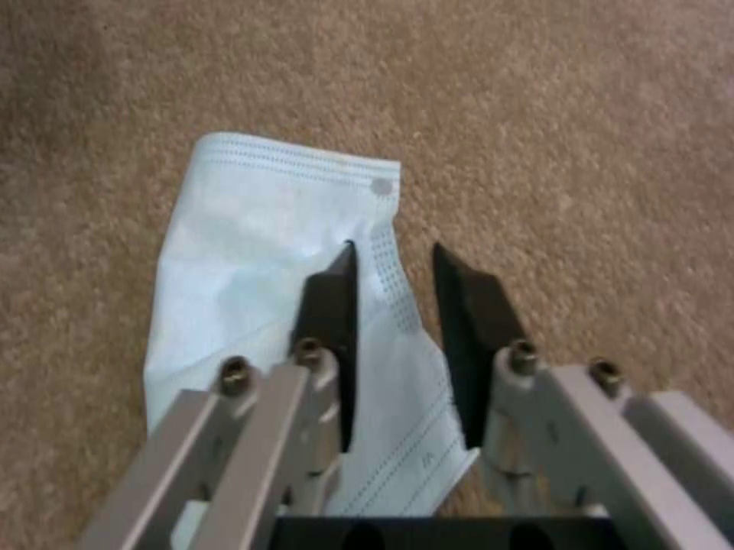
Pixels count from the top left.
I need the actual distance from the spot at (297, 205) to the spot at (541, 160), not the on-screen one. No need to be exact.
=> 13 cm or so.
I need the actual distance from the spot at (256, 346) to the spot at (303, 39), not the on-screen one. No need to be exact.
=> 16 cm or so.
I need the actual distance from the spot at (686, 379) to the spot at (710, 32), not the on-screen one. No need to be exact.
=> 25 cm or so.
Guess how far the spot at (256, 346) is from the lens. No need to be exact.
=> Somewhere near 12 cm.
